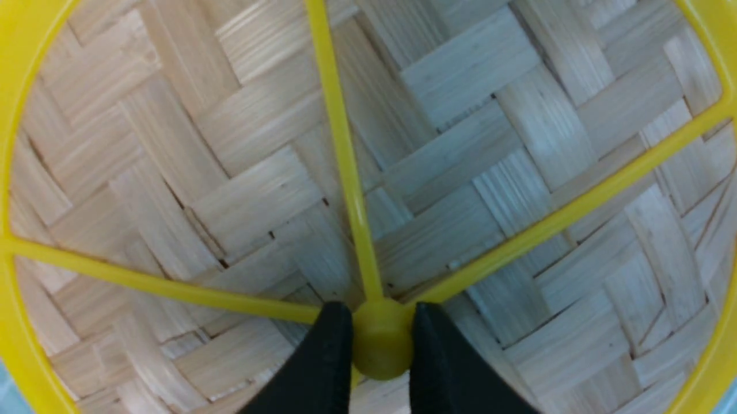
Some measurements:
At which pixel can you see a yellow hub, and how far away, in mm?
(382, 345), 117mm

